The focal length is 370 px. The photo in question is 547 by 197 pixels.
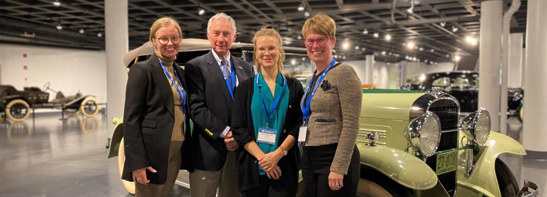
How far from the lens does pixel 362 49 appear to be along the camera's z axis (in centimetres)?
2158

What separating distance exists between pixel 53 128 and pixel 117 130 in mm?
8224

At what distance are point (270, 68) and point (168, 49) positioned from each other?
577 millimetres

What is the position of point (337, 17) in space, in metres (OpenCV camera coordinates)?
(2.02, -2.55, 11.55)

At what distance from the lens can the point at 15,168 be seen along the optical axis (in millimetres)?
5406

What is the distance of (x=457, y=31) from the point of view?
14828 millimetres

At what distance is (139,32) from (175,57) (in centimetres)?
1343

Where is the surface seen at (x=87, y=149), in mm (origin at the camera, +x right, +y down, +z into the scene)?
(-3553, 968, 7023)

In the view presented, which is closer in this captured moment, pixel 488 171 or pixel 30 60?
pixel 488 171

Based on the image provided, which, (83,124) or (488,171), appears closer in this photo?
(488,171)

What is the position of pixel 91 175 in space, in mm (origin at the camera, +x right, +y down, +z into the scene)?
(-2460, 1046, 4969)

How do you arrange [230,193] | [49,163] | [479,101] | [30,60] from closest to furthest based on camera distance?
1. [230,193]
2. [49,163]
3. [479,101]
4. [30,60]

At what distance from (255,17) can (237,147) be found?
9.76 meters

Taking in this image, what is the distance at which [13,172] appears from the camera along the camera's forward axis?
205 inches

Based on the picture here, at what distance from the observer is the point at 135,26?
1336 centimetres

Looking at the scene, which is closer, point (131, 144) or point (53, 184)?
point (131, 144)

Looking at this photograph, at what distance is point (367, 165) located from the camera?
2.18 metres

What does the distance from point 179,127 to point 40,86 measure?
57.3 ft

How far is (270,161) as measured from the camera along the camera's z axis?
1.90m

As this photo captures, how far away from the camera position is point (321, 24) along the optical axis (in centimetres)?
183

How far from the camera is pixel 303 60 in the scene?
172 inches

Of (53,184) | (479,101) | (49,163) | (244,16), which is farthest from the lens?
(244,16)

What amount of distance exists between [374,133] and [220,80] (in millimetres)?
1073
